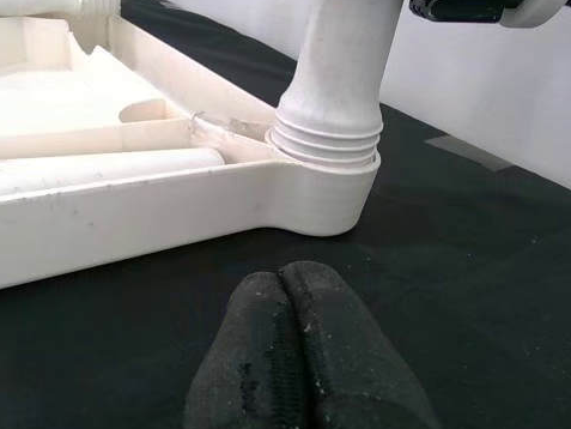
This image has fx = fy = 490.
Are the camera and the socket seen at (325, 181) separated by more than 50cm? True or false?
false
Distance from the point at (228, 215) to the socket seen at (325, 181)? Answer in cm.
4.9cm
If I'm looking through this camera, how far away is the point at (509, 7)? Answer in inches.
7.9in
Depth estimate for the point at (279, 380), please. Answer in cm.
6.3cm
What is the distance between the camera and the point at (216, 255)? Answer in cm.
23.4cm
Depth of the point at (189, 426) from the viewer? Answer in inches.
2.4in
